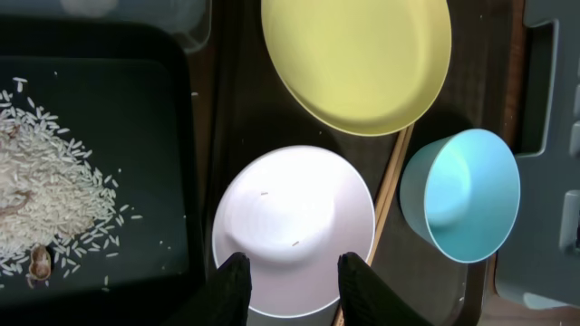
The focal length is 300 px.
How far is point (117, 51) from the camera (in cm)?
19.2
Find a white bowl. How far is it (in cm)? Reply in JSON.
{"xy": [294, 215], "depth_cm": 24.8}
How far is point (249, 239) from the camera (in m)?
0.235
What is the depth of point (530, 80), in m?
0.334
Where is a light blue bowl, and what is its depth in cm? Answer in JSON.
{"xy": [459, 181], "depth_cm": 30.6}
